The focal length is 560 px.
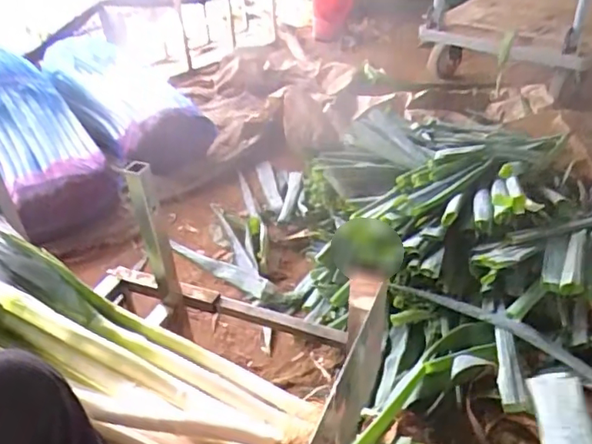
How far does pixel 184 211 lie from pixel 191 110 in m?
0.392

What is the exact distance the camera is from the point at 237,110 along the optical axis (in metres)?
1.721

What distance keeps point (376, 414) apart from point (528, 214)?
424 mm

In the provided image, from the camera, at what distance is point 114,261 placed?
4.135 ft

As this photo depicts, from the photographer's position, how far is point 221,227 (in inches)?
51.69

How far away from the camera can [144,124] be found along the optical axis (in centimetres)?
153.7

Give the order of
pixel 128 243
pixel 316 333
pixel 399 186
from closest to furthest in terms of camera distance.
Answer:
pixel 316 333
pixel 399 186
pixel 128 243

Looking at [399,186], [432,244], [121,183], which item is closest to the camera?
[432,244]

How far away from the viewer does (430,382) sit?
2.738 feet

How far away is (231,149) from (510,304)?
2.985 feet

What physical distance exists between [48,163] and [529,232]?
1.078 m

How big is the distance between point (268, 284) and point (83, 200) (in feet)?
1.922

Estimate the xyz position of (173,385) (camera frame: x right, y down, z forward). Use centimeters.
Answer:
(-13.9, 18.5, 63.6)

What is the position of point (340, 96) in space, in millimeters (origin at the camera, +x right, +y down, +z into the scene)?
(144, -403, 1802)

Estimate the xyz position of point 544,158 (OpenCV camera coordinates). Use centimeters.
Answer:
(50.1, -12.8, 113.2)

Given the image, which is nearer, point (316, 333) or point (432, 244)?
point (316, 333)

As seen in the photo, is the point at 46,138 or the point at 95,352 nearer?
the point at 95,352

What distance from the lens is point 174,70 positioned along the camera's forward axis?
96.14 inches

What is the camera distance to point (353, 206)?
3.823ft

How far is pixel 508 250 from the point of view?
92.5cm

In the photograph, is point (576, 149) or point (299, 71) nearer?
point (576, 149)

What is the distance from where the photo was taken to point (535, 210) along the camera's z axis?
0.956 metres

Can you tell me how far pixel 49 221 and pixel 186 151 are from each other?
39.8 cm
